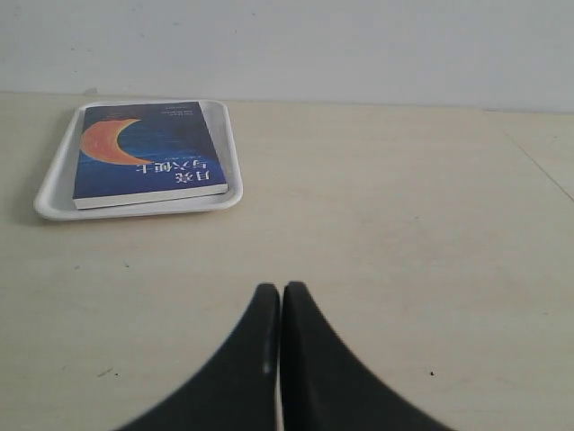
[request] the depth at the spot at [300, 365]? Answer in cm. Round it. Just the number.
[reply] 8
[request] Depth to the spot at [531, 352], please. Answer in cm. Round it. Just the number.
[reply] 34
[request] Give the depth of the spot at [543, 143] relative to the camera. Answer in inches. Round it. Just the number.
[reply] 25
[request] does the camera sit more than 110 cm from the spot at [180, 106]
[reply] No
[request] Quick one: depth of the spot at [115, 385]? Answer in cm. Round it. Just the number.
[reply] 29
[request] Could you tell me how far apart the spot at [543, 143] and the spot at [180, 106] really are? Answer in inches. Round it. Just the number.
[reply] 20
